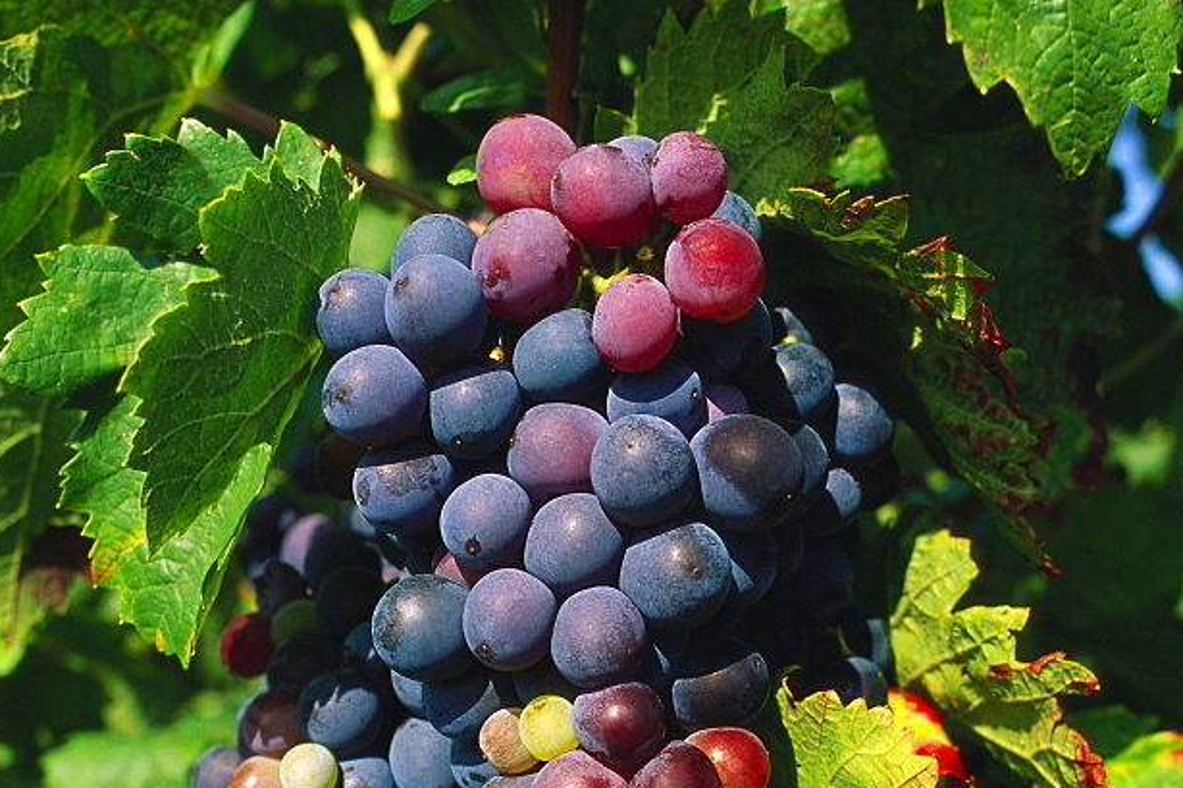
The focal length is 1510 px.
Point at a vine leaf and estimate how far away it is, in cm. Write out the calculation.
Location: (237, 334)
Edges: (153, 546), (315, 149)
Span in the image = sqrt((315 - 153)^2 + (546 - 149)^2) = 429 px
Actual span: about 7.1 cm
Distance = focal length * actual span / span in the image = 1510 * 7.1 / 429 = 25.0 cm
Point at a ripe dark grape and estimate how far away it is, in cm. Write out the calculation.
Location: (748, 471)
Edges: (715, 422), (779, 521)
Span in the image = sqrt((779 - 715)^2 + (521 - 422)^2) = 118 px
Actual span: about 1.8 cm
Distance = focal length * actual span / span in the image = 1510 * 1.8 / 118 = 23.0 cm
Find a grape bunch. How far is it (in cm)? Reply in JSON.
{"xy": [552, 578], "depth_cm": 24.4}
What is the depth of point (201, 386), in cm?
24.7
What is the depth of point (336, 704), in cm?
26.8
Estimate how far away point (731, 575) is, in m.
0.24
